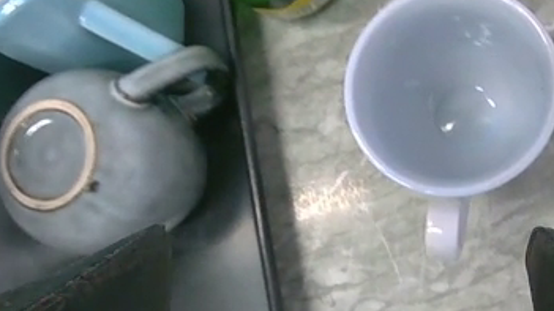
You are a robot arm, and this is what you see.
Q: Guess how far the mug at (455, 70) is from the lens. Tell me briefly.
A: That's 29 cm.
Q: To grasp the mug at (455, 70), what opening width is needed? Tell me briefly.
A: I'd put it at 8 cm.
